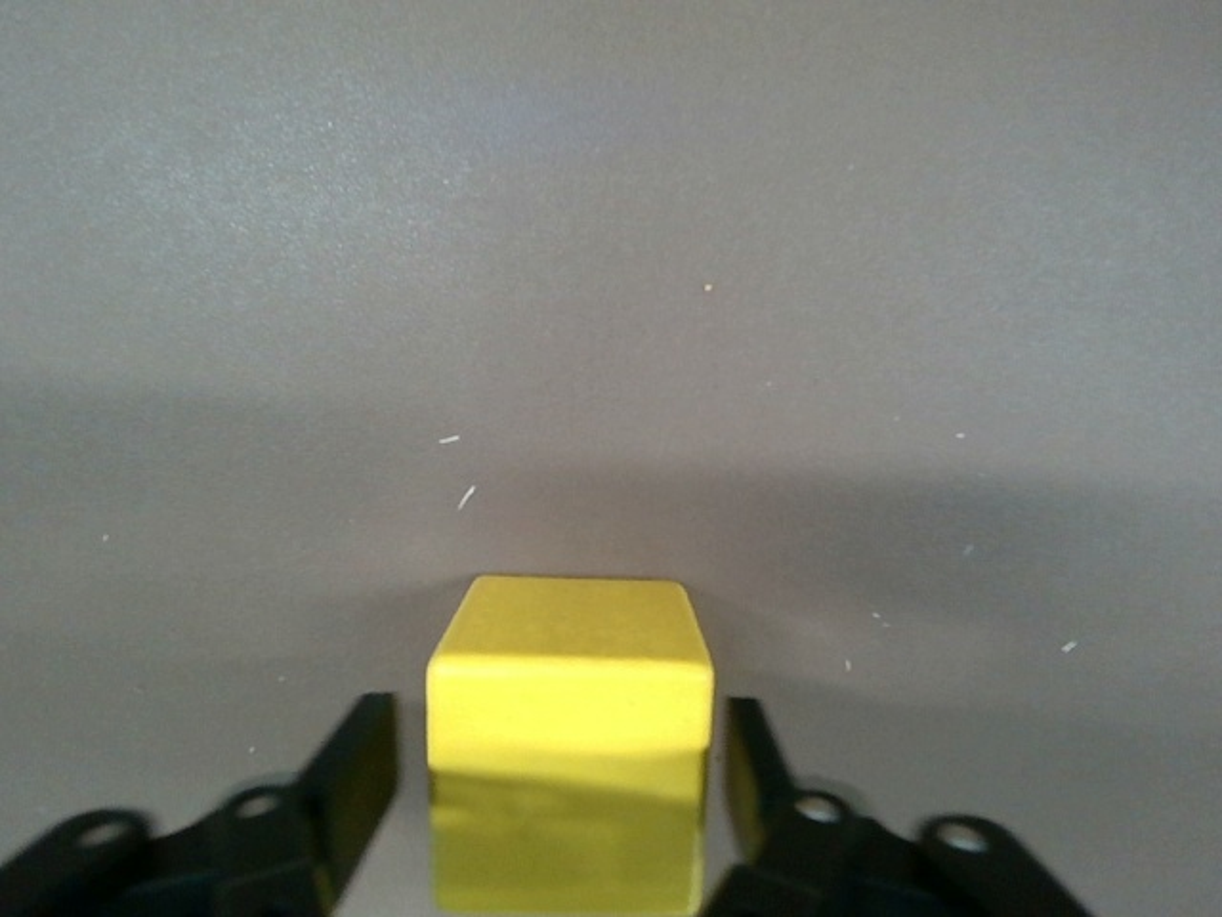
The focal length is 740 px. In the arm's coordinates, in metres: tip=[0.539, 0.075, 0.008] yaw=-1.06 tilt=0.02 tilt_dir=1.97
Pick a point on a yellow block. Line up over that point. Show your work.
Yellow block: pixel (569, 686)
Where the gripper would land: (567, 730)
Gap right in the picture ≈ 0.005 m
Gap up in the picture ≈ 0.031 m
Picture right, in the arm's axes = (cos(yaw), sin(yaw)) = (cos(-1.06), sin(-1.06)) = (0.489, -0.872)
Picture up, in the arm's axes = (-sin(yaw), cos(yaw)) = (0.872, 0.489)
Move = gap right × picture right + gap up × picture up = 0.005 × (0.489, -0.872) + 0.031 × (0.872, 0.489) = (0.029, 0.011) m
New position = tip + move = (0.539, 0.075) + (0.029, 0.011) = (0.568, 0.086) m
Length of the move = √(0.029² + 0.011²) = 0.031 m
Lined up before the move (within 0.02 m)? 0.031 ≥ 0.02, so no
